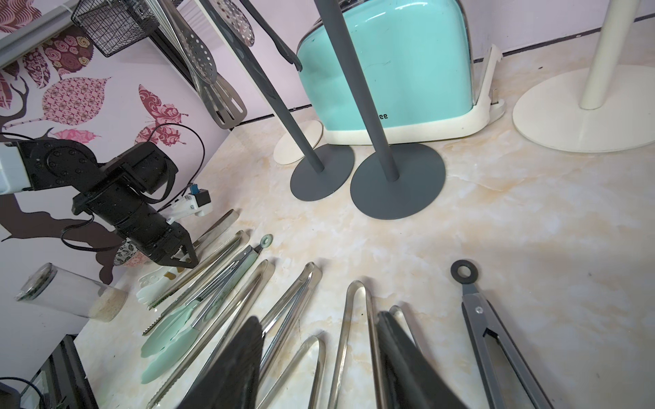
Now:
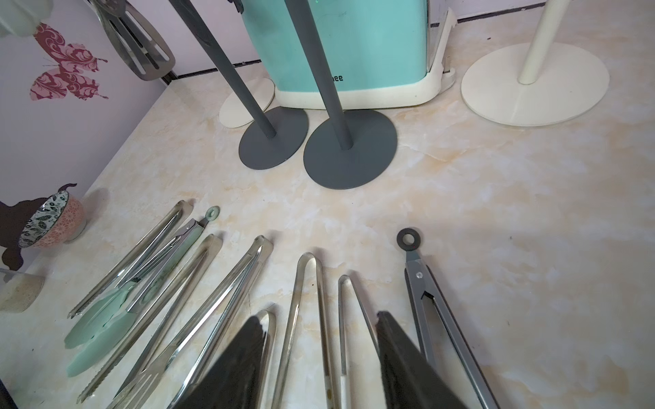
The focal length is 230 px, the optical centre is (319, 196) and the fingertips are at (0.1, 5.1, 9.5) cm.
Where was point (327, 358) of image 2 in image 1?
[379, 393]
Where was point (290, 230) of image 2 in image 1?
[338, 259]
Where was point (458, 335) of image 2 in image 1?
[532, 382]
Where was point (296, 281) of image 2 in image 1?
[345, 309]
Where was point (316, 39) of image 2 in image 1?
[363, 82]
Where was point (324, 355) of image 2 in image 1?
[377, 390]
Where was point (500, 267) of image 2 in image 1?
[580, 307]
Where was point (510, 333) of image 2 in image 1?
[601, 386]
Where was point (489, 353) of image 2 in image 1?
[573, 407]
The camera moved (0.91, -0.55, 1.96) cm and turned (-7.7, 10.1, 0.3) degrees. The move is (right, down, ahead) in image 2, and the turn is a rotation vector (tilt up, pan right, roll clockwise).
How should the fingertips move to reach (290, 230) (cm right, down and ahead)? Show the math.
Match in image 1: (338, 259)
Lens distortion: small
Corrected for the turn = (338, 259) rotated by (7.7, -10.1, -0.3) degrees = (298, 227)
Disparity in x = 298 − 290 = 8 px, too small to triangulate
Depth ≈ 30.9 cm
Right of the camera ≈ -3.9 cm
Down from the camera ≈ 4.3 cm
From the fingertips = (right, down, depth) − fingertips = (-3.9, 4.3, 30.9) − (0.1, 5.1, 9.5) = (-4.0, -0.8, 21.4) cm
Would the fingertips close on that exact spot? no
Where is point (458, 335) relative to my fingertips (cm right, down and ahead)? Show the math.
Match in image 1: (532, 382)
Lens distortion: small, but non-square pixels can throw off triangulation
Depth ≈ 18.4 cm
Right of the camera ≈ 11.2 cm
Down from the camera ≈ 10.4 cm
From the fingertips = (right, down, depth) − fingertips = (11.2, 10.4, 18.4) − (0.1, 5.1, 9.5) = (11.1, 5.3, 8.9) cm
Would the fingertips close on that exact spot? no
